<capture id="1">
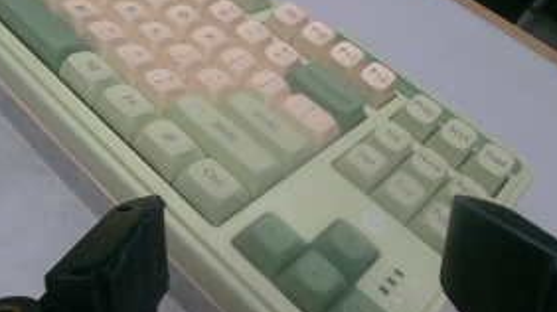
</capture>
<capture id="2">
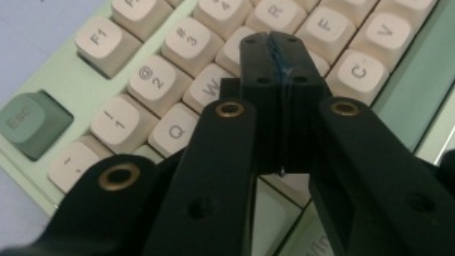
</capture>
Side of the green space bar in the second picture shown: right.
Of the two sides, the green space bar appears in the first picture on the left.
